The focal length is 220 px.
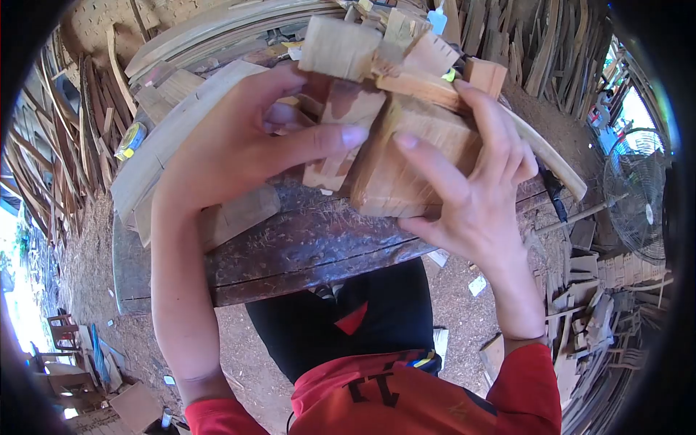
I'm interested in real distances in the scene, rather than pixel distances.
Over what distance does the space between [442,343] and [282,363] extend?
913mm

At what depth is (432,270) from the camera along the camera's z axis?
1.089 metres

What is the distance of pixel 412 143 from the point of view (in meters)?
0.117

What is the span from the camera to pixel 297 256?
0.236 metres

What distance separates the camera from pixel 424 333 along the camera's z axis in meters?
0.476

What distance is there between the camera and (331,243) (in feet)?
0.799

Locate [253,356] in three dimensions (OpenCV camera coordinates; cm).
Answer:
(-47.2, 72.3, 94.0)

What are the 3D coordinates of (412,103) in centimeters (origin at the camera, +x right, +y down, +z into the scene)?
(4.2, -7.1, 12.0)

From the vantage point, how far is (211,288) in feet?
0.700

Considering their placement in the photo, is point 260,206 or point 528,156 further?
point 260,206

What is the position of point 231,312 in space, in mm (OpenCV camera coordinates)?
(-581, 488, 988)

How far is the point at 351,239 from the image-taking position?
0.245 m

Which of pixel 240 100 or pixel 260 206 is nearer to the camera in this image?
pixel 240 100

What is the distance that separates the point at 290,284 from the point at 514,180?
0.764 feet

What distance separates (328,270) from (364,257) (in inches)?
1.70

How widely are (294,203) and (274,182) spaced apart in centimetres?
3.4

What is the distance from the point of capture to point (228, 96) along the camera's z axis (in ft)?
0.357

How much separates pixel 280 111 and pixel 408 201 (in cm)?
13.6

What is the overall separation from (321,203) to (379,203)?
81 mm

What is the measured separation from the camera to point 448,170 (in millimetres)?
111
